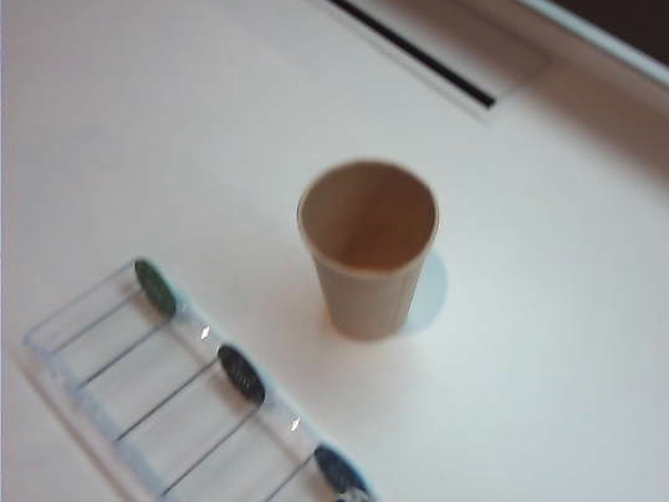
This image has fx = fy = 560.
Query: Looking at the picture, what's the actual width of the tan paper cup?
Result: 67mm
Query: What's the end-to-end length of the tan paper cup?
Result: 99mm
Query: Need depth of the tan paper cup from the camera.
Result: 343mm
